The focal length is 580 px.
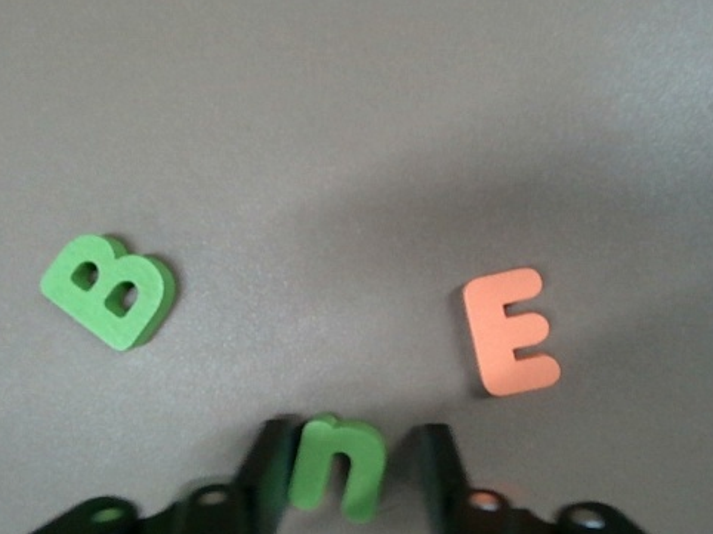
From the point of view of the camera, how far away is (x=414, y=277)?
15.9cm

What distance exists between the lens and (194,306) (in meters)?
0.164

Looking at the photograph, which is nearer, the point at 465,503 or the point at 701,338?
the point at 465,503

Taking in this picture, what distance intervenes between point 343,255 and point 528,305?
5.3 cm

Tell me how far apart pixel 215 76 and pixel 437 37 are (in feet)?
0.210

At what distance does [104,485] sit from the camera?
166 mm

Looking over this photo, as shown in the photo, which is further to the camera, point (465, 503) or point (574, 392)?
point (574, 392)

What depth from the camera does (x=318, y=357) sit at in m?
0.161

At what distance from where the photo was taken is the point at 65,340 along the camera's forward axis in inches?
6.60

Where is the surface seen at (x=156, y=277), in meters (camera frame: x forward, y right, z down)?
(0.157, -0.053, 0.003)

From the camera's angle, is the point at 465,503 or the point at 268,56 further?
the point at 268,56

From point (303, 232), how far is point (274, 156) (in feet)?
0.077

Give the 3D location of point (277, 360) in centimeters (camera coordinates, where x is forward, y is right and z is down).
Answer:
(16.2, -2.2, 2.6)

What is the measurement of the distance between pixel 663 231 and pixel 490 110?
0.058m

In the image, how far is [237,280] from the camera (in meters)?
0.163

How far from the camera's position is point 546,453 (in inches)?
6.10

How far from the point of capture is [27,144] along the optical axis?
0.555 feet

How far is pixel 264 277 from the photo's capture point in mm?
163

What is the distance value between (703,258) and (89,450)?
0.179 meters

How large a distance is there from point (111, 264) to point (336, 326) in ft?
0.206

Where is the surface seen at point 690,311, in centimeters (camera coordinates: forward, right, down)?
(15.2, 9.2, 1.2)
